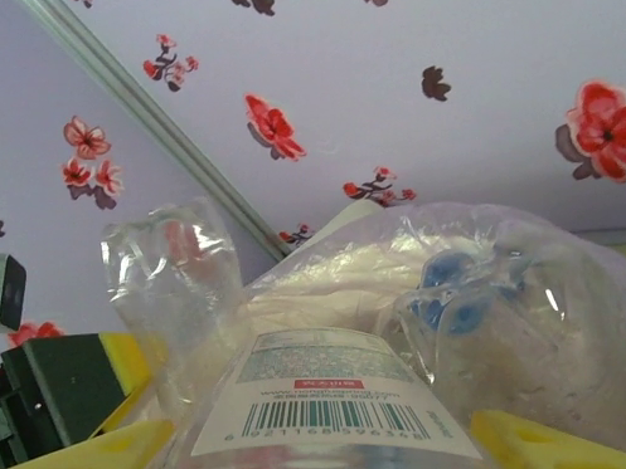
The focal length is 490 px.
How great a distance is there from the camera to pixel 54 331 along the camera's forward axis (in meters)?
0.706

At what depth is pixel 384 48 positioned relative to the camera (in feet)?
1.724

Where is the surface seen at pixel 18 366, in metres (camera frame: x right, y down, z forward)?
(-0.142, 0.064, 0.233)

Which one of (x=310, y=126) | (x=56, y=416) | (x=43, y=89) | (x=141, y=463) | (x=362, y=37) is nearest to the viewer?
(x=141, y=463)

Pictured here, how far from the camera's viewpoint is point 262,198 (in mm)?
867

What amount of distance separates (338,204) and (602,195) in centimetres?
36.9

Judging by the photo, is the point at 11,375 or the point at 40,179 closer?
the point at 11,375

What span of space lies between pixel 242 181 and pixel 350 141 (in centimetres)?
27.0

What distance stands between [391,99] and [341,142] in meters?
0.113

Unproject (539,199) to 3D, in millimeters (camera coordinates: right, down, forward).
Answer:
(264, -41, 570)

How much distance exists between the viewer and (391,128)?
1.982ft

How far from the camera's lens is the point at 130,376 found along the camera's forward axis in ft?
0.802

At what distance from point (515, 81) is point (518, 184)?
0.134 metres

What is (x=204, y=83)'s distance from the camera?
0.713 m

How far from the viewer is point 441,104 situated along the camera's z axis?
21.31 inches

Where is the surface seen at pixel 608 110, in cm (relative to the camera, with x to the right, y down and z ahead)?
(27.4, -11.5, 45.3)

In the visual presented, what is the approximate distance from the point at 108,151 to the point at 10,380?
60.8 cm

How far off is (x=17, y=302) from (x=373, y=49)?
1.366 ft

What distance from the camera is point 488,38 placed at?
0.462 meters

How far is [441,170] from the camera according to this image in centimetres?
61.2

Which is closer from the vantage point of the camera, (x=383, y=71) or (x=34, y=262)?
(x=383, y=71)

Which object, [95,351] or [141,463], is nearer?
[141,463]

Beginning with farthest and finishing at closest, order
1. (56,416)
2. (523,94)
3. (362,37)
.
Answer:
(362,37) > (523,94) > (56,416)
